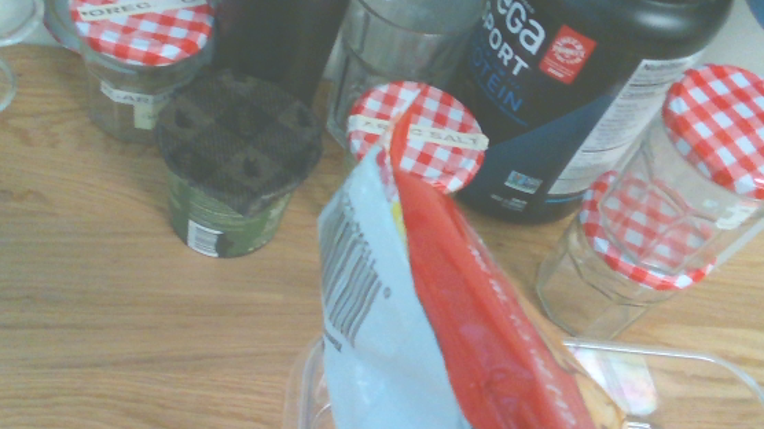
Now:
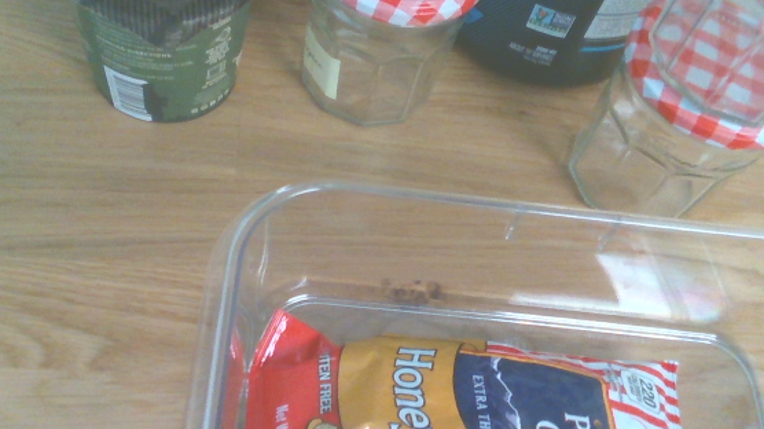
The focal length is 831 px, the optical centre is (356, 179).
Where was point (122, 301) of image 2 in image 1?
[204, 405]
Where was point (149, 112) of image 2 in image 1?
[217, 251]
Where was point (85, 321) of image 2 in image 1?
[177, 422]
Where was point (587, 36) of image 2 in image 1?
[550, 193]
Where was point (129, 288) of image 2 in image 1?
[208, 394]
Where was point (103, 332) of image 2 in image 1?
out of view
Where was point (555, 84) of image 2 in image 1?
[525, 224]
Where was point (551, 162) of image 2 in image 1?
[523, 286]
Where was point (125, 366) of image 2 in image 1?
out of view
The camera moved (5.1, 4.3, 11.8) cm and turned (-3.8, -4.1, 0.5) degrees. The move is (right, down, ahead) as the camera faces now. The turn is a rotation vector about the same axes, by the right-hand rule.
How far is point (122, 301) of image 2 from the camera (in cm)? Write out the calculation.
Same point in image 1: (204, 405)
Lens distortion: small
With the camera's turn undone = (204, 405) rotated by (3.8, 4.1, -0.5) degrees = (268, 346)
Shift in x = 268 - 122 = 146 px
Pixels from centre = 268 - 356 = -88 px
Depth = (focal length * move right - pixels from centre * move ahead) / shift = (831 * 5.1 - (-88) * 11.8) / 146 = (4238.1 - (-1038.4)) / 146 = 5276.5 / 146 = 36.1 cm
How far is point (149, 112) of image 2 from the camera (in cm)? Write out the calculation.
Same point in image 1: (217, 251)
Lens distortion: small
With the camera's turn undone = (217, 251) rotated by (3.8, 4.1, -0.5) degrees = (278, 196)
Shift in x = 278 - 149 = 129 px
Pixels from centre = 278 - 356 = -78 px
Depth = (focal length * move right - pixels from centre * move ahead) / shift = (831 * 5.1 - (-78) * 11.8) / 129 = (4238.1 - (-920.4)) / 129 = 5158.5 / 129 = 40.0 cm
